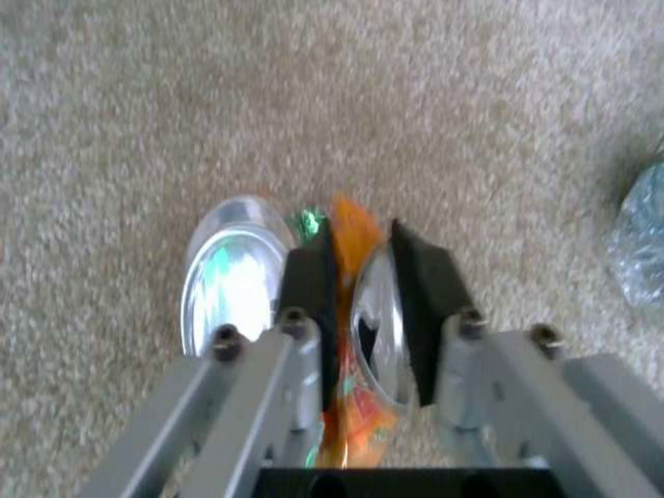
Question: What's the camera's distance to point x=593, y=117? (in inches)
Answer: roughly 8.3 in

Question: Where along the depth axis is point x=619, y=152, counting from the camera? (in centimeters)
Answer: roughly 20.9 cm

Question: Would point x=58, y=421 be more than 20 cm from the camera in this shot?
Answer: no

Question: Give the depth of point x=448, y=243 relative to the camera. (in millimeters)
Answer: roughly 176 mm

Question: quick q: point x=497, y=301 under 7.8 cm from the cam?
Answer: no

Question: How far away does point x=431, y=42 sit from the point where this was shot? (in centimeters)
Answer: roughly 20.2 cm

